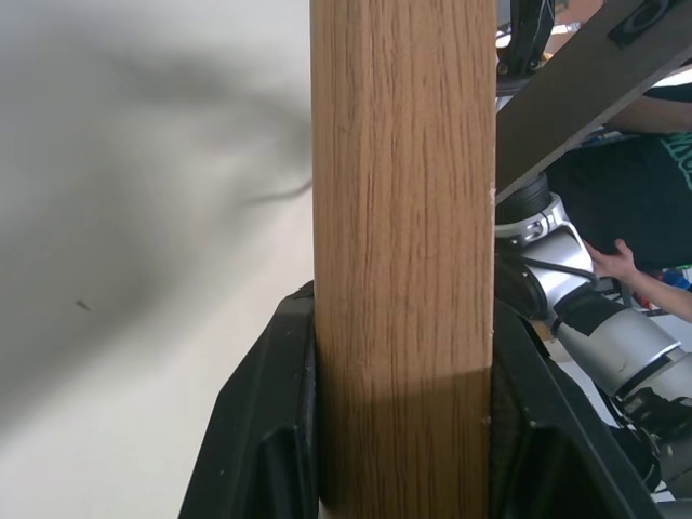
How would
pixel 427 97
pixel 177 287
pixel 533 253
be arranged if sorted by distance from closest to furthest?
pixel 427 97, pixel 177 287, pixel 533 253

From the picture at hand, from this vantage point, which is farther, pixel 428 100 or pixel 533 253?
pixel 533 253

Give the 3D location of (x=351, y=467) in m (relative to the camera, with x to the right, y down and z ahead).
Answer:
(0.001, 0.033, 0.068)

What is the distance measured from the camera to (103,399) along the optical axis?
17.5cm

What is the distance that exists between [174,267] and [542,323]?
0.997ft

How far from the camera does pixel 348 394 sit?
67 mm

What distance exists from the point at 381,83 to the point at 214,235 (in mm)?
208

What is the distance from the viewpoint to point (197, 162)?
25.5 cm

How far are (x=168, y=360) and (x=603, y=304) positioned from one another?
0.323 m

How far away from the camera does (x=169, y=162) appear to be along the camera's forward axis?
0.236 metres

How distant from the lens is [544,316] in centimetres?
35.8

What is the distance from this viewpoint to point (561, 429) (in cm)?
5.6

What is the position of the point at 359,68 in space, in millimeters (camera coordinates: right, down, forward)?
(2, -30, 65)

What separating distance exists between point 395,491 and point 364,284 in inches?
1.32

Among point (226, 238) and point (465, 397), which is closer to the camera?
point (465, 397)

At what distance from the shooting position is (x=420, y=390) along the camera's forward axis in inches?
2.61

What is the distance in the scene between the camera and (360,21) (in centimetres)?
6.5

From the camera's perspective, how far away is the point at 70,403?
0.537 ft

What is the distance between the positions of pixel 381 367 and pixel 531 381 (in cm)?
2.2

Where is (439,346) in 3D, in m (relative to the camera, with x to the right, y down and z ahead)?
(0.014, 0.013, 0.066)

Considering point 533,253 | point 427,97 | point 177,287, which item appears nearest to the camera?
point 427,97
